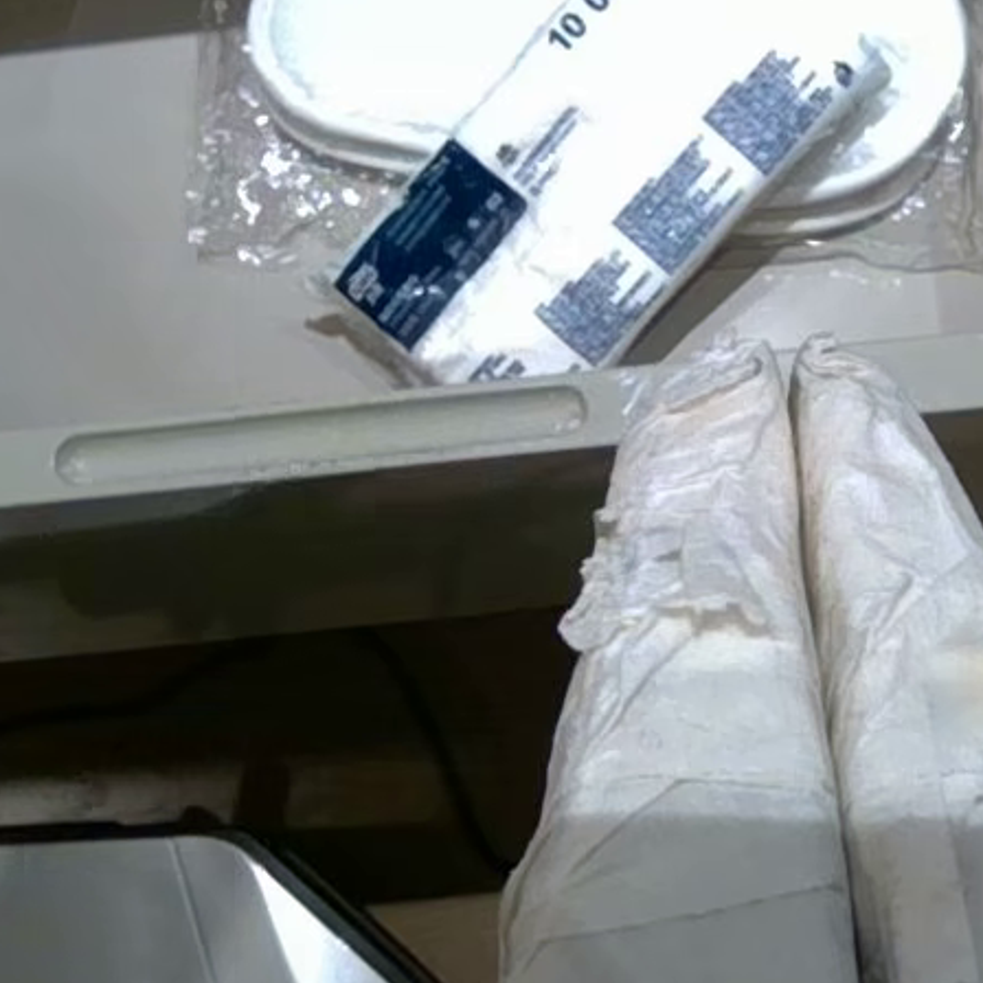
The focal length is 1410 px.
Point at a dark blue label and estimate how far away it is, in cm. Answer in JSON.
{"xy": [455, 213], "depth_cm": 47.4}
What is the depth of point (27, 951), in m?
0.637
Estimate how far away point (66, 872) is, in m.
0.623
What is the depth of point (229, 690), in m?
0.861
